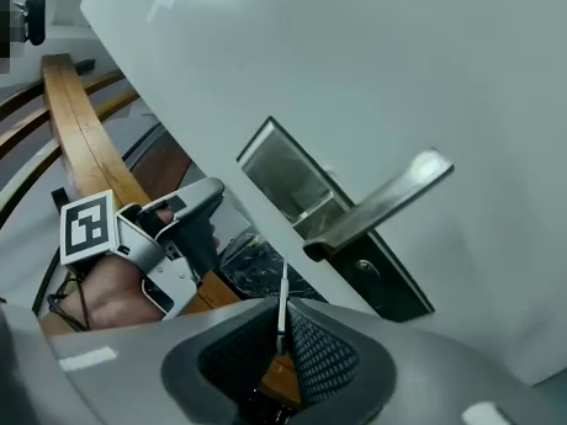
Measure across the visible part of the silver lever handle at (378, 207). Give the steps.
True span ~ 2.2 cm
Edges: (368, 194), (387, 219)
Span in pixels = sqrt((387 - 368)**2 + (219 - 194)**2) = 31 px
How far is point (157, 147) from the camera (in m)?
0.767
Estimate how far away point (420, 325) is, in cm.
22.6
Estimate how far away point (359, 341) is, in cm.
6.0
